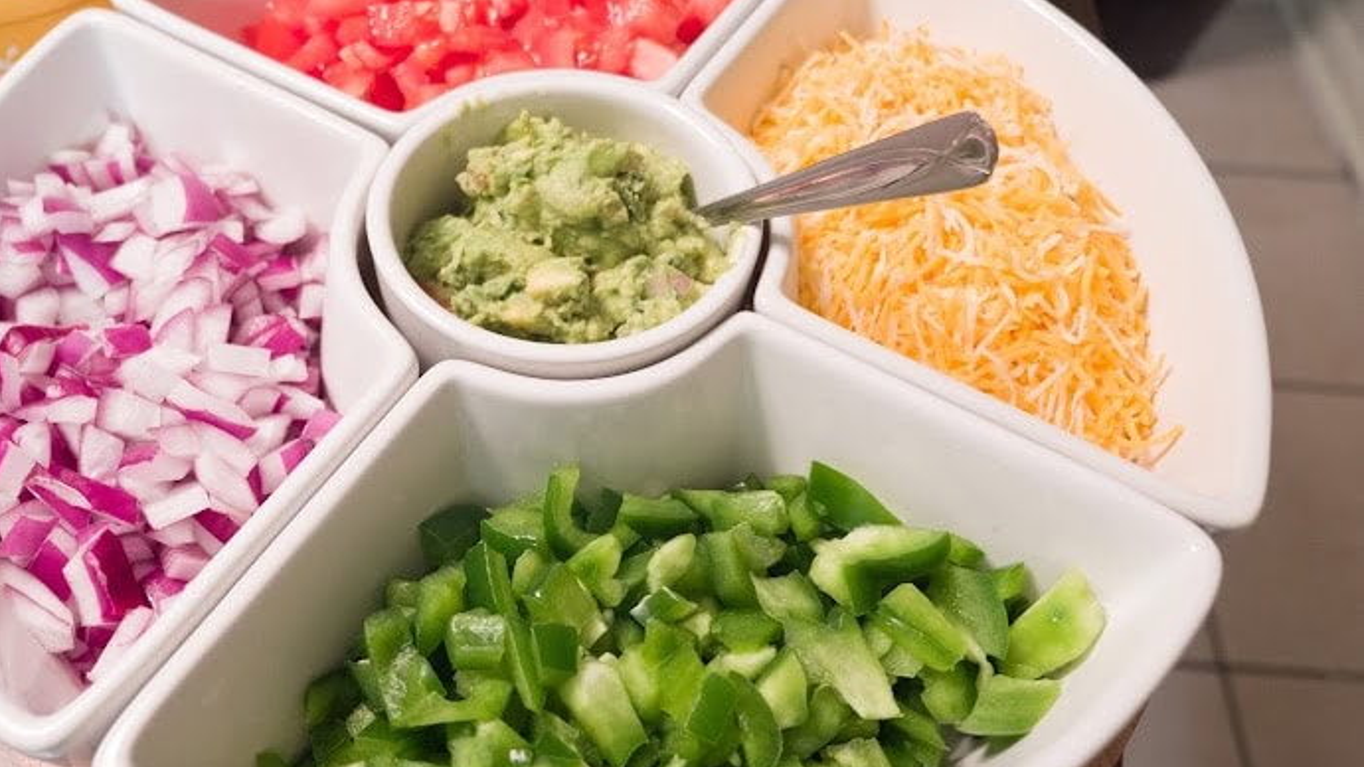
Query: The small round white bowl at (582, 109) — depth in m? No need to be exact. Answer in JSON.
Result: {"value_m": 0.49}
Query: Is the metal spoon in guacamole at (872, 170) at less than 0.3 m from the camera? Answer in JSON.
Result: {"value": false}
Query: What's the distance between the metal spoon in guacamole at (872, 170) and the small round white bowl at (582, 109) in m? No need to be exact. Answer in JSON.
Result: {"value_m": 0.09}
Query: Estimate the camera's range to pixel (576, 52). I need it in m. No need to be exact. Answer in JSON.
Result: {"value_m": 0.53}
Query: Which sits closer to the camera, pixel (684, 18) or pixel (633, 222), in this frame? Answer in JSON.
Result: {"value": "pixel (633, 222)"}
